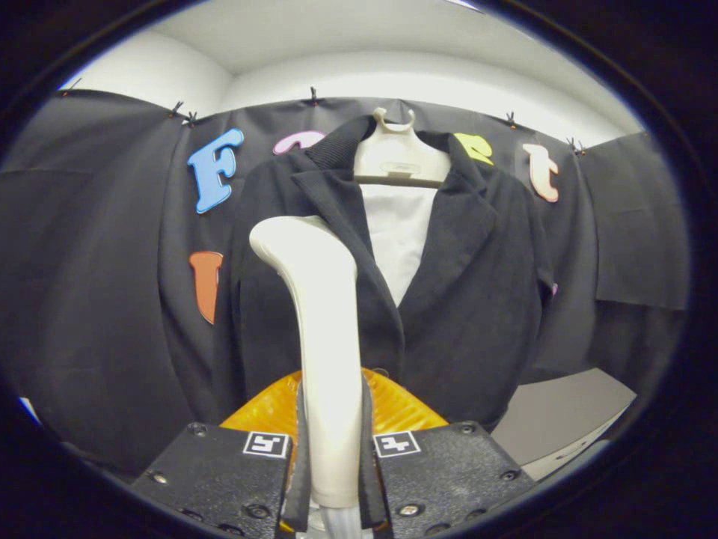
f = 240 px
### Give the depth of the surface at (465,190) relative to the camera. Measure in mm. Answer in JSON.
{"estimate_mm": 227}

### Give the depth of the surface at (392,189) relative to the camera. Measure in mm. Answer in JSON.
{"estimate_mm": 239}

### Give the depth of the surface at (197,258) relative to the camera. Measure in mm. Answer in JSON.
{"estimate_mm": 674}

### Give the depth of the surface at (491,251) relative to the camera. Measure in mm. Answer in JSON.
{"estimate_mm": 231}

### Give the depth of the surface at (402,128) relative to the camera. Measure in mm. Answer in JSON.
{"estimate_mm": 255}

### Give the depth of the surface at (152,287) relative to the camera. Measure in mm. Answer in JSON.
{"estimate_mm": 585}

